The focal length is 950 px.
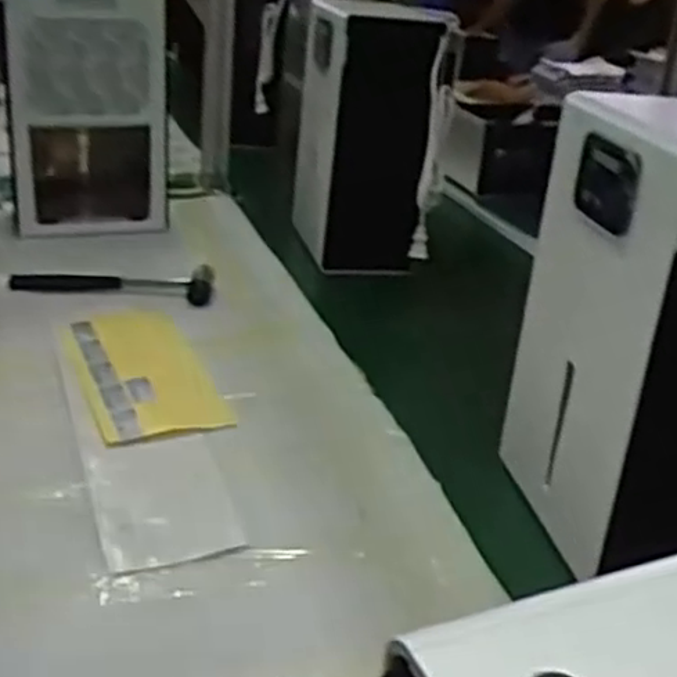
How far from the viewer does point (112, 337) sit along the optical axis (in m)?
1.052

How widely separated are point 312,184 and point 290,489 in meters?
0.732

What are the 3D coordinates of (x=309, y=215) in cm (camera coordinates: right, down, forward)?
(-4.6, -19.5, 149.5)

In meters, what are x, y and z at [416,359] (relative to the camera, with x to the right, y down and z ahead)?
(0.100, 0.027, 1.227)

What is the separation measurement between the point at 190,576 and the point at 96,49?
850mm

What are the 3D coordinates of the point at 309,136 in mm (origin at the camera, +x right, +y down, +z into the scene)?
(-43, -301, 1406)

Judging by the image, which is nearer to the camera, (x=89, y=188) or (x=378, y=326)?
(x=378, y=326)

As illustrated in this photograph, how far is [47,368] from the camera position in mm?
994

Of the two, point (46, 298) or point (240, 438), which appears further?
point (46, 298)

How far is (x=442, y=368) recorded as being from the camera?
1.200 metres

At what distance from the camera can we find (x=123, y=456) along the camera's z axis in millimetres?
854

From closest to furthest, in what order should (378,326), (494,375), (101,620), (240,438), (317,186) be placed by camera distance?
(101,620) → (240,438) → (494,375) → (378,326) → (317,186)

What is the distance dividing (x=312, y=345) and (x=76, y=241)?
44.1 centimetres

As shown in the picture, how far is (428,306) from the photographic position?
1.254m

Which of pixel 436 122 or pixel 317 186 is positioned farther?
pixel 317 186

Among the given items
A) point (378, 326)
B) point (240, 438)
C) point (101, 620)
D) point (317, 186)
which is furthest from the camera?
point (317, 186)

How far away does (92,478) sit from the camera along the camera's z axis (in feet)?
2.713

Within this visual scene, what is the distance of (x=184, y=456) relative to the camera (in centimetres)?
86.2

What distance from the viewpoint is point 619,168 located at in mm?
657

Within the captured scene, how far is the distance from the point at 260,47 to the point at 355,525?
1.319 metres

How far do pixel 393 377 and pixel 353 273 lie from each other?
184mm

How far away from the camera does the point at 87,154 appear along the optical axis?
165.5 cm

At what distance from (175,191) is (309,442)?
0.869m
